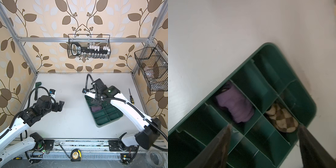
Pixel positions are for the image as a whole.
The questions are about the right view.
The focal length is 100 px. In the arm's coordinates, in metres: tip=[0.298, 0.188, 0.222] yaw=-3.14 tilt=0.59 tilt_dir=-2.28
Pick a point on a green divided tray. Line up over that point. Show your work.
Green divided tray: at (257, 86)
Where the gripper would land: (236, 95)
Error right in the picture: about 0.070 m
Error up in the picture: about 0.008 m
Picture right, in the arm's axes = (cos(yaw), sin(yaw)) = (cos(-3.14), sin(-3.14)) = (-1.000, -0.002)
Picture up, in the arm's axes = (-sin(yaw), cos(yaw)) = (0.002, -1.000)
Move = error right * picture right + error up * picture up = 0.070 * (-1.000, -0.002) + 0.008 * (0.002, -1.000) = (-0.070, -0.008) m
New position = tip + move = (0.298, 0.188) + (-0.070, -0.008) = (0.228, 0.180) m
Distance to move = sqrt((-0.070)^2 + (-0.008)^2) = 0.070 m
Lined up already (within 0.02 m)? 0.070 >= 0.02, so no
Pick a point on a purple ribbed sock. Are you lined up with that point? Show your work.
Purple ribbed sock: at (236, 107)
Where the gripper would land: (236, 95)
Error right in the picture: about 0.000 m
Error up in the picture: about -0.025 m
Picture right, in the arm's axes = (cos(yaw), sin(yaw)) = (cos(-3.14), sin(-3.14)) = (-1.000, -0.002)
Picture up, in the arm's axes = (-sin(yaw), cos(yaw)) = (0.002, -1.000)
Move = error right * picture right + error up * picture up = 0.000 * (-1.000, -0.002) + (-0.025) * (0.002, -1.000) = (0.000, 0.025) m
New position = tip + move = (0.298, 0.188) + (0.000, 0.025) = (0.298, 0.213) m
Distance to move = sqrt(0.000^2 + 0.025^2) = 0.025 m
Lined up (within 0.02 m)? 0.025 >= 0.02, so no
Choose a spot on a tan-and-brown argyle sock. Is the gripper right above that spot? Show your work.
Tan-and-brown argyle sock: at (283, 118)
Where the gripper would land: (236, 95)
Error right in the picture: about 0.121 m
Error up in the picture: about -0.065 m
Picture right, in the arm's axes = (cos(yaw), sin(yaw)) = (cos(-3.14), sin(-3.14)) = (-1.000, -0.002)
Picture up, in the arm's axes = (-sin(yaw), cos(yaw)) = (0.002, -1.000)
Move = error right * picture right + error up * picture up = 0.121 * (-1.000, -0.002) + (-0.065) * (0.002, -1.000) = (-0.121, 0.065) m
New position = tip + move = (0.298, 0.188) + (-0.121, 0.065) = (0.177, 0.253) m
Distance to move = sqrt((-0.121)^2 + 0.065^2) = 0.137 m
Lined up (within 0.02 m)? 0.137 >= 0.02, so no
